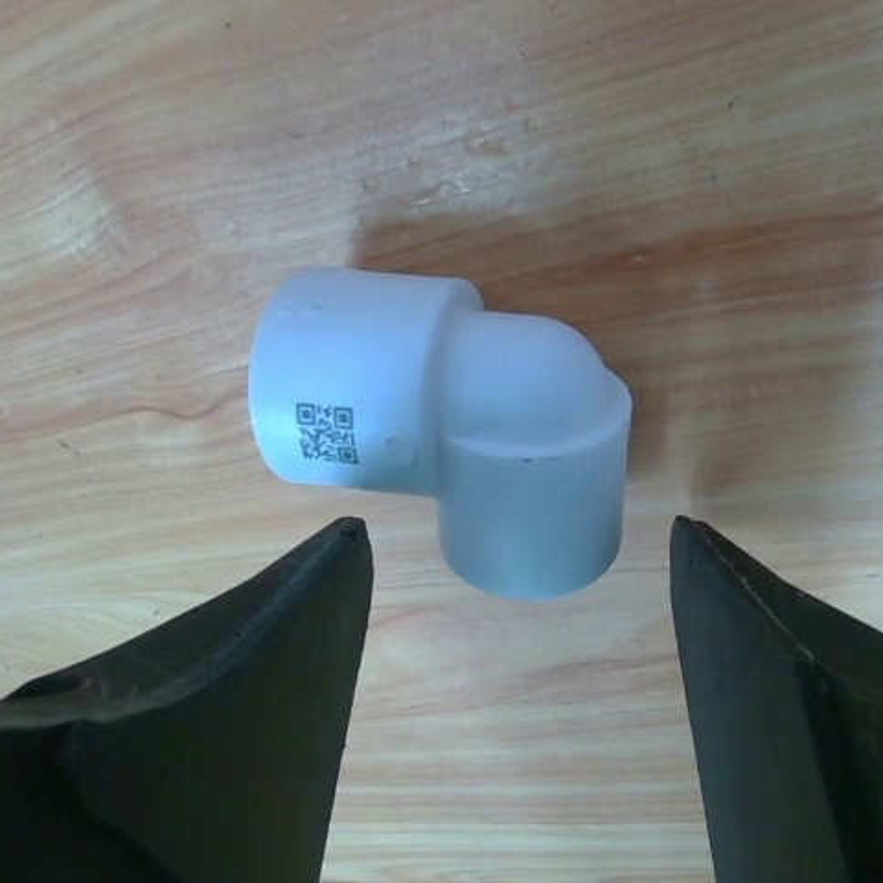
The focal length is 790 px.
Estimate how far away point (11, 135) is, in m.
0.15
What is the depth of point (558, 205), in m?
0.13
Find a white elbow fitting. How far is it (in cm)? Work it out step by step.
Pixel: (427, 396)
Edges: (260, 325), (622, 506)
Apparent span = √((622 − 260)² + (506 − 325)²) = 405 px
Physical span ≈ 6.3 cm
Depth = focal length × physical span / apparent span = 790 × 6.3 / 405 = 12.3 cm
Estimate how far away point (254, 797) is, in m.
0.09
